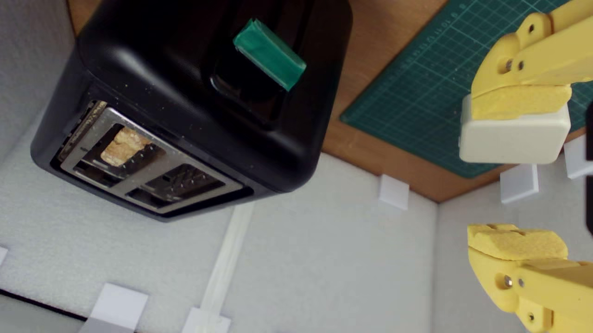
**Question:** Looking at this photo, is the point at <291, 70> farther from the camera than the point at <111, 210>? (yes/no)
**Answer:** No

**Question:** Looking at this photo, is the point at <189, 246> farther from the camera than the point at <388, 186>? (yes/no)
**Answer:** No

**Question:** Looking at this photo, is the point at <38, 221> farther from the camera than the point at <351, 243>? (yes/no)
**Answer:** No

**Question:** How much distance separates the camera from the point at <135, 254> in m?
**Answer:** 0.639 m

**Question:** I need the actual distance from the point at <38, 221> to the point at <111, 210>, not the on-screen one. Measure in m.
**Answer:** 0.116 m

